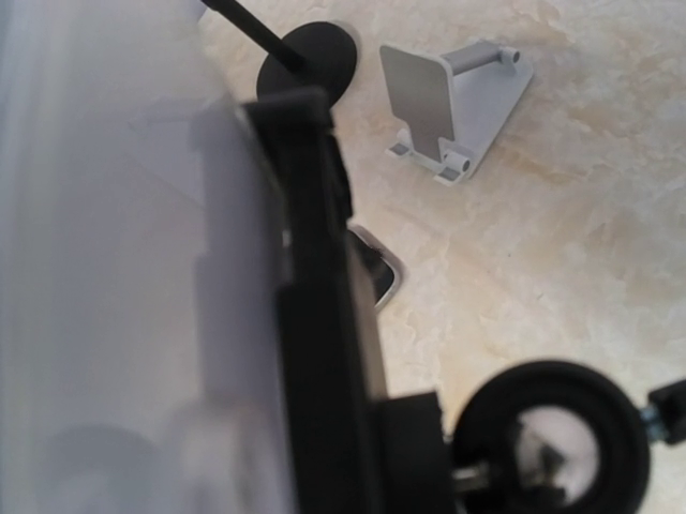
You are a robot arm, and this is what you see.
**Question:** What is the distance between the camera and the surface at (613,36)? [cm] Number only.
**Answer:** 36.6

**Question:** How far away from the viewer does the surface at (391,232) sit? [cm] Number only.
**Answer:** 42.7

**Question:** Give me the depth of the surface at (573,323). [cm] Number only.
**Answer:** 33.4

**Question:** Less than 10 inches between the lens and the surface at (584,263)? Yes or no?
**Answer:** No.

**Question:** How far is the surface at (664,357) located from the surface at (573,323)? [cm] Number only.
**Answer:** 6.0

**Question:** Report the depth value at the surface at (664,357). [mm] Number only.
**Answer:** 297

